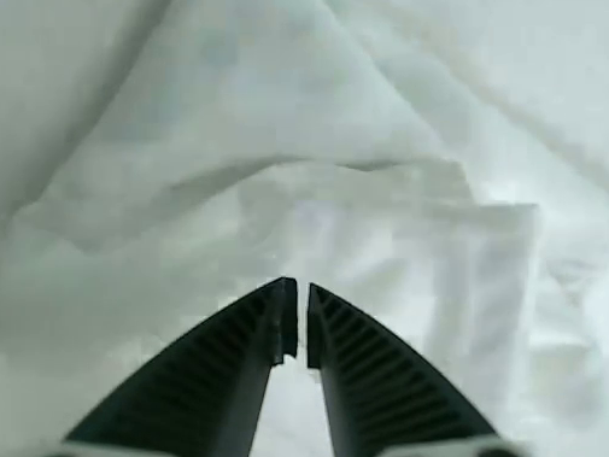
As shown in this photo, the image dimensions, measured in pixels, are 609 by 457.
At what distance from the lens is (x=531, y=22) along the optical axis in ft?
0.494

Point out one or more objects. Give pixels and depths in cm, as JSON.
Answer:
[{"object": "flat doubled panel", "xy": [411, 257], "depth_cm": 17.8}]

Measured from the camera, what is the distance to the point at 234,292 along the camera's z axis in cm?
18.5

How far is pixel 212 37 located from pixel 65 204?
0.070 meters

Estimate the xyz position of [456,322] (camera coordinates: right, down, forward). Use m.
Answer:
(0.052, 0.032, 0.185)

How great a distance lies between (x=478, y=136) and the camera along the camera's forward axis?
16.3 cm

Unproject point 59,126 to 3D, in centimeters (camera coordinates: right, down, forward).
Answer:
(-7.4, -3.1, 16.8)

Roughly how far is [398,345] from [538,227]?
0.296ft

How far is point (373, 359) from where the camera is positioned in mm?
103

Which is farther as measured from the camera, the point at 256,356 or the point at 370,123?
the point at 370,123

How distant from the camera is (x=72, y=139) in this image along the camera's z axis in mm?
170

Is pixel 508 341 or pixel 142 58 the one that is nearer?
pixel 142 58

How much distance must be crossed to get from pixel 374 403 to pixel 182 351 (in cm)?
3.8

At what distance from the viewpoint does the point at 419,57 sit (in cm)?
15.6

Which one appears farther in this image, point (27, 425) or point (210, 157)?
point (27, 425)

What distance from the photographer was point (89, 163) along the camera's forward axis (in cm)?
17.0

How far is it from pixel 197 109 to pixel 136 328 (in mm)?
80

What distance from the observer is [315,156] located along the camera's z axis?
16.8cm
